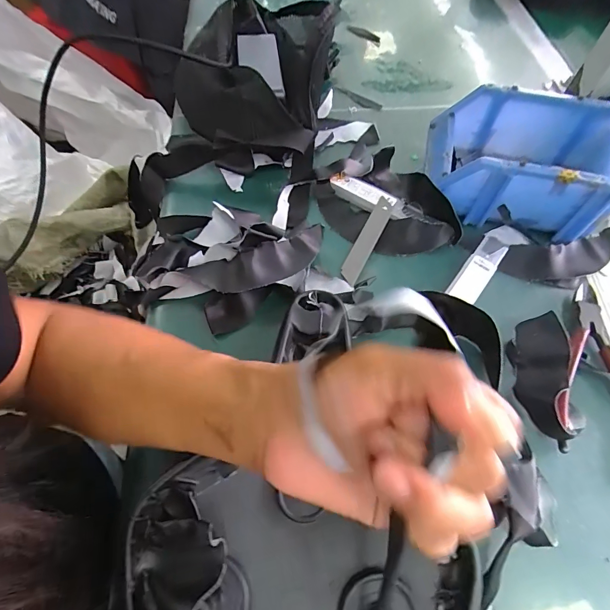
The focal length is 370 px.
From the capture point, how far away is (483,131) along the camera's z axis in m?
0.41

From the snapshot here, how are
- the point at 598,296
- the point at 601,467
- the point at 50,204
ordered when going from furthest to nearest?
1. the point at 50,204
2. the point at 598,296
3. the point at 601,467

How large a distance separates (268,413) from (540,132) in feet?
1.40

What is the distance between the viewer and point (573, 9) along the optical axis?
0.66 metres

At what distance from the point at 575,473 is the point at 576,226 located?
22.1 centimetres

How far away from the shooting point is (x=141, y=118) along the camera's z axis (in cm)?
97.6

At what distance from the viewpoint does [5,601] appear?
137mm

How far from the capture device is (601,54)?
1.410ft

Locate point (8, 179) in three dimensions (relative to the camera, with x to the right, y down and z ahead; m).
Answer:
(-0.650, -0.274, 0.817)

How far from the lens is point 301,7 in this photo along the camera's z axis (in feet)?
1.73

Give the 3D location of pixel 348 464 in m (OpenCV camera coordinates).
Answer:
(0.018, 0.067, 0.157)

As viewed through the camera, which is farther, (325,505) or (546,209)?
(546,209)

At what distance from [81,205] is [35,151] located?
0.622ft

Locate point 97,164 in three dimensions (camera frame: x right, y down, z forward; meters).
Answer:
(-0.565, -0.381, 1.015)

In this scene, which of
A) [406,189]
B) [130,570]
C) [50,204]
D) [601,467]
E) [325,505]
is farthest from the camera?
[50,204]

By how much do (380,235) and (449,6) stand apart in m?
0.77

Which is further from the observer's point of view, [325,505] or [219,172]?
[219,172]

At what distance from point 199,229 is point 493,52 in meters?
0.70

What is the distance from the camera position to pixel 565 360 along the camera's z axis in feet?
0.95

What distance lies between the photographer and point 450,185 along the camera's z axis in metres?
0.35

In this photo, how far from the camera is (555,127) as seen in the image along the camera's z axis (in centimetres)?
39.1

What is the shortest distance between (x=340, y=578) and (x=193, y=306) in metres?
0.23

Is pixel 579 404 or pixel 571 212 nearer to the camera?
pixel 579 404
